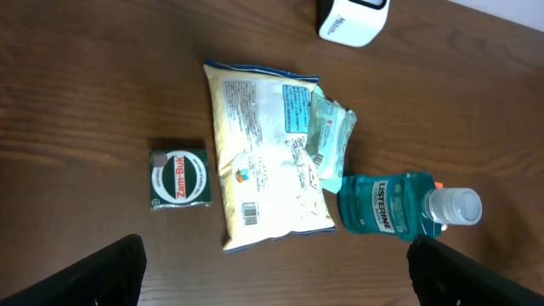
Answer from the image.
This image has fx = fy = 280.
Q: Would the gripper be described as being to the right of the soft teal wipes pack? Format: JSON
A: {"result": false}
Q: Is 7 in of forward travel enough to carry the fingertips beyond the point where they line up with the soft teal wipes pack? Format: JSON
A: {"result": false}
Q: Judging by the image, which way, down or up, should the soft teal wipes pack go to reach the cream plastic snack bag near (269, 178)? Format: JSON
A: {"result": "down"}
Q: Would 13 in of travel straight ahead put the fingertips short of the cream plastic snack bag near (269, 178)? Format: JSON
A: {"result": false}
